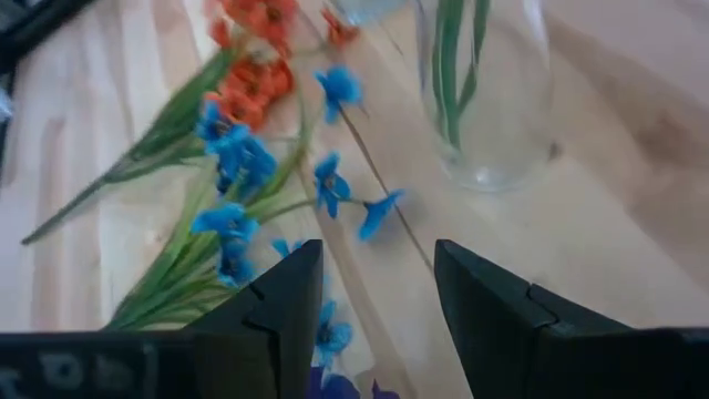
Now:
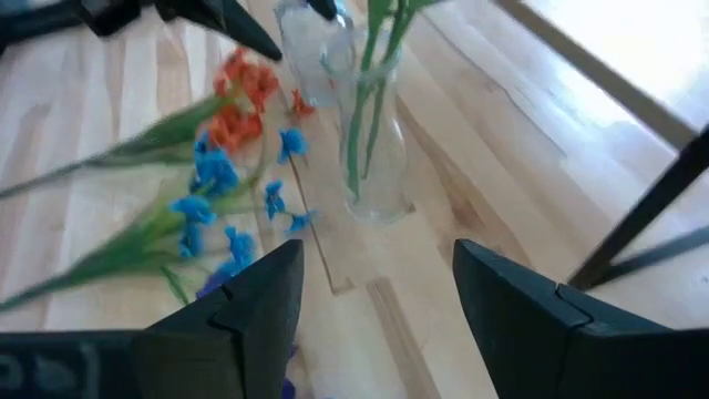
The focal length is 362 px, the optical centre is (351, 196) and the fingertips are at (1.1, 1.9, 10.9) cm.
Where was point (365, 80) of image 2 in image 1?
out of view
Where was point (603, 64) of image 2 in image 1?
out of view
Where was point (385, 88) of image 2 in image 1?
out of view
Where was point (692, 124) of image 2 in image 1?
out of view
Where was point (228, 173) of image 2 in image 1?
[259, 157]
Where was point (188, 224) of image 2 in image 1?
[224, 243]
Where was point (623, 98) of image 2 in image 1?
out of view
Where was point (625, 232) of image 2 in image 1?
out of view
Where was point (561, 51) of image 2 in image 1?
out of view
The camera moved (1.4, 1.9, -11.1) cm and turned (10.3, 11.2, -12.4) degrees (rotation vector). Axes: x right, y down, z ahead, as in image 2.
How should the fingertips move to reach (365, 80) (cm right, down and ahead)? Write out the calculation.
Same point in image 1: out of view, so can't triangulate
Depth ≈ 19.1 cm
Right of the camera = (x − centre x) × depth / focal length = (365 − 351) × 19.1 / 362 = 0.7 cm
Down from the camera = (y − centre y) × depth / focal length = (80 − 196) × 19.1 / 362 = -6.1 cm
From the fingertips = (right, down, depth) − fingertips = (0.7, -6.1, 19.1) − (1.1, 1.9, 10.9) = (-0.4, -8.0, 8.2) cm
Is that point where the fingertips would close? no
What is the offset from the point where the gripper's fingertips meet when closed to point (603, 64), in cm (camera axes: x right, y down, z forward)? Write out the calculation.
Same point in image 1: out of view, so can't triangulate
Depth ≈ 16.6 cm
Right of the camera ≈ 11.7 cm
Down from the camera ≈ -6.1 cm
From the fingertips = (right, down, depth) − fingertips = (11.7, -6.1, 16.6) − (1.1, 1.9, 10.9) = (10.6, -8.0, 5.7) cm
Is that point where the fingertips would close? no
